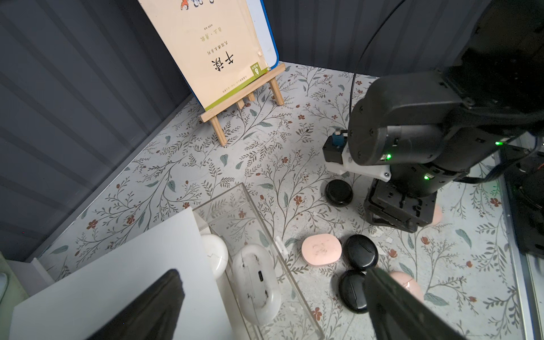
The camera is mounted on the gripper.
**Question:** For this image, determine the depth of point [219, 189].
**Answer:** Roughly 37.8cm.

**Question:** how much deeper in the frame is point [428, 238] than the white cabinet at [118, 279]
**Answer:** 12.7cm behind.

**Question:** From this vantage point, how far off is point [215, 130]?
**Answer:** That's 41.3cm.

